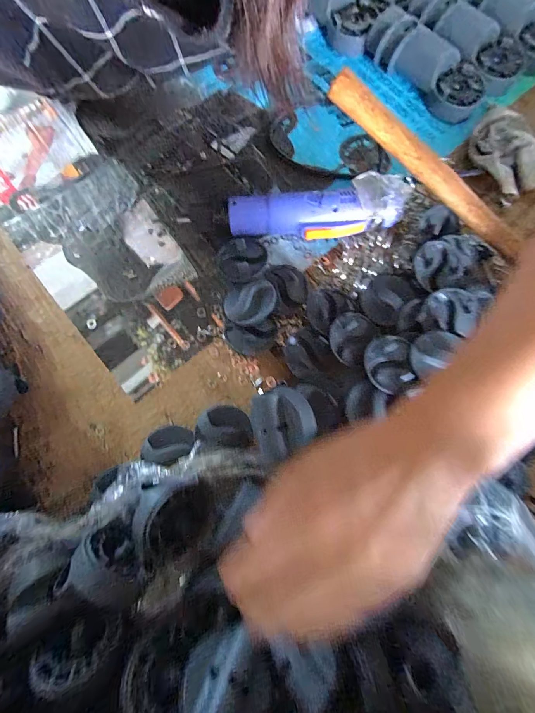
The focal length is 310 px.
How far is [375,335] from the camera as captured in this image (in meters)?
0.326

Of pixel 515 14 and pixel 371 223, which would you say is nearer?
pixel 371 223

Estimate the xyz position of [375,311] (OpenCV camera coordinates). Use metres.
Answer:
(0.116, -0.049, 0.337)

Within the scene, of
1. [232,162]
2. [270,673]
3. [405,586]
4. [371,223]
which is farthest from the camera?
[232,162]

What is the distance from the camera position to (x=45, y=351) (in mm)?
340

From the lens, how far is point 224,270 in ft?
1.145

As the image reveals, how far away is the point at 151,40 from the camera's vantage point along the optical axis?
0.195 metres

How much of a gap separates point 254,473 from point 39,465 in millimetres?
225

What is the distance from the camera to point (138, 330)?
34.6 cm

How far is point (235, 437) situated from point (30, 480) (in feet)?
0.706

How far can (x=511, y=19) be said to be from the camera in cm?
39.6

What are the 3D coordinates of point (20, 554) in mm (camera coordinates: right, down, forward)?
(-208, 167, 263)

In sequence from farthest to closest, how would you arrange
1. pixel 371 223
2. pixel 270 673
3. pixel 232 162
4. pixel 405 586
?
pixel 232 162, pixel 371 223, pixel 270 673, pixel 405 586

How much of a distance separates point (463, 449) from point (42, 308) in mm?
410

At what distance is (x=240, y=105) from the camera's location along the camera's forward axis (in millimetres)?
409

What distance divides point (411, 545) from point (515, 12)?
0.635 meters

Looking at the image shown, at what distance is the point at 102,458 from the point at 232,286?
0.226 meters

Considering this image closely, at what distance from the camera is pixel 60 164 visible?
394 mm

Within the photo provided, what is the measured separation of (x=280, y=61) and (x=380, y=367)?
1.396 feet

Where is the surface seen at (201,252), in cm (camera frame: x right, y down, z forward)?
(-7.7, -12.1, 36.3)

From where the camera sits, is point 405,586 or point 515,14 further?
point 515,14

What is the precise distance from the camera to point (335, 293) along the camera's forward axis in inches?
13.79
